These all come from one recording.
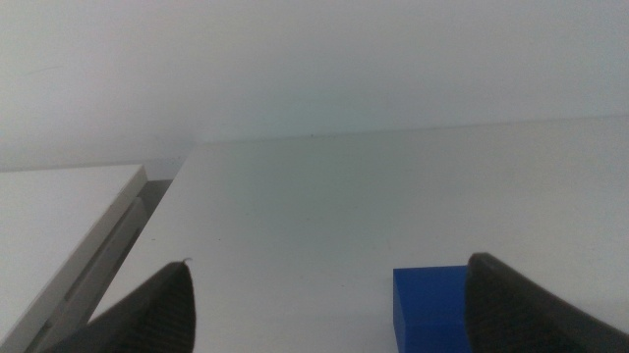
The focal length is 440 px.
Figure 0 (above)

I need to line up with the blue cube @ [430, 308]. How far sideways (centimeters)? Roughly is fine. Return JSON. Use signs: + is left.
{"left_cm": -7}
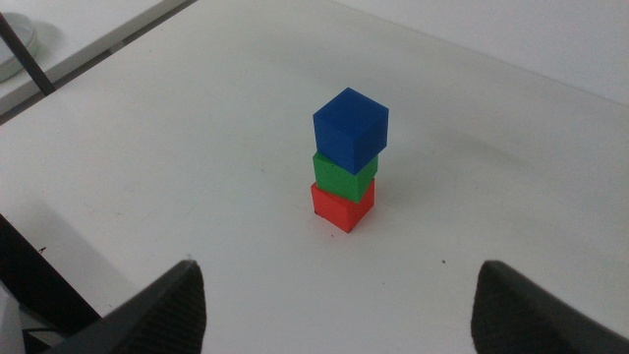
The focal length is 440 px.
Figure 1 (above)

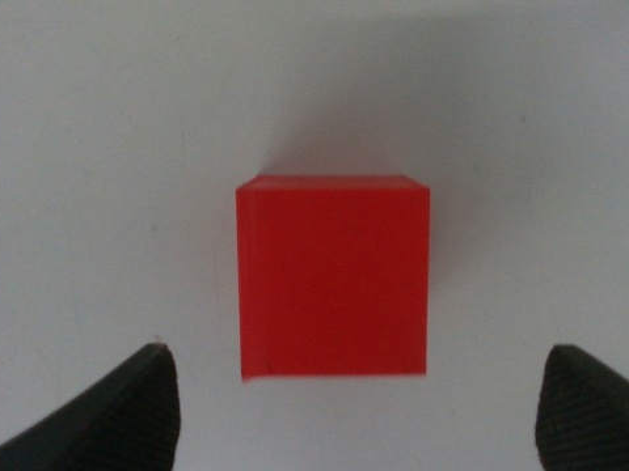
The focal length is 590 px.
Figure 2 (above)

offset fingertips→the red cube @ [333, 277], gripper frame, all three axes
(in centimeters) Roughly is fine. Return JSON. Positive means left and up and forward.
{"left_cm": 1, "up_cm": 1, "forward_cm": 4}
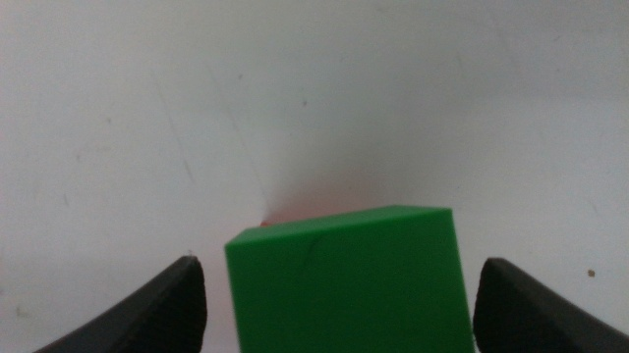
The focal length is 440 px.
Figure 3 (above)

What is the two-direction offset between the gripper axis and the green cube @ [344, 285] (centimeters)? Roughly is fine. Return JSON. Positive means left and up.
{"left_cm": 0, "up_cm": 1}
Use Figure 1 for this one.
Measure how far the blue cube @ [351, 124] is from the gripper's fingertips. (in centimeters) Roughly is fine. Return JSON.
{"answer_cm": 28}
